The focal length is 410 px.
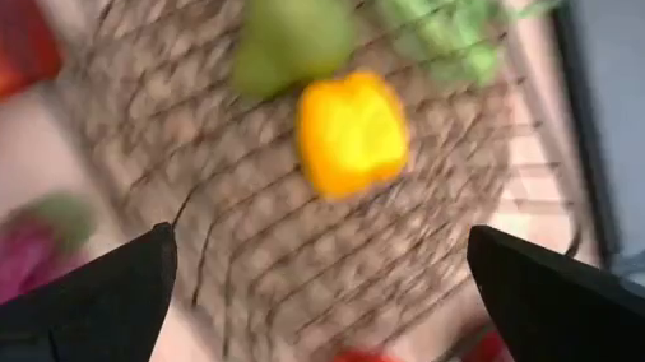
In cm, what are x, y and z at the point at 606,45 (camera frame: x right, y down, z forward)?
(30.1, -14.5, 45.7)

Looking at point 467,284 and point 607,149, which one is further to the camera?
point 607,149

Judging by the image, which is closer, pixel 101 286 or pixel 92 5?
pixel 101 286

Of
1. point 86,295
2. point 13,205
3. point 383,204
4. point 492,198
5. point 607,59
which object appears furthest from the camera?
point 607,59

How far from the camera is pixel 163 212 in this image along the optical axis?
0.29 meters

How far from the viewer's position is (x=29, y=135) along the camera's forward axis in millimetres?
264

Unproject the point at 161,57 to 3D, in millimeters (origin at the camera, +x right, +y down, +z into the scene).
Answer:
(-116, -88, 286)

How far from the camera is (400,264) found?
1.221 ft

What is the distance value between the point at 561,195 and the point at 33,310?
1.598ft

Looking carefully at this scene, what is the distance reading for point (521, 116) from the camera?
41.5cm

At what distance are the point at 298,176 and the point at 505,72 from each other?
0.750 ft

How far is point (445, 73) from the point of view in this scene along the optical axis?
1.206 ft

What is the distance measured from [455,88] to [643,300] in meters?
0.33

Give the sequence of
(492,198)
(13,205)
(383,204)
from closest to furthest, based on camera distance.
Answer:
(13,205) < (383,204) < (492,198)

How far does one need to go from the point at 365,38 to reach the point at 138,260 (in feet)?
1.00

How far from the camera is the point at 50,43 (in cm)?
22.4

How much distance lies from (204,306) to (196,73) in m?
0.17

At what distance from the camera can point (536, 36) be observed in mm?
419

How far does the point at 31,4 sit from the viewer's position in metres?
0.21

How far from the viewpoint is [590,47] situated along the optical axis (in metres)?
0.45

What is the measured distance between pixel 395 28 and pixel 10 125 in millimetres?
299

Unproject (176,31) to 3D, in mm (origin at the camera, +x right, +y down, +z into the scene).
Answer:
(-106, -108, 288)

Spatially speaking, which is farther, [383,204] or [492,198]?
[492,198]
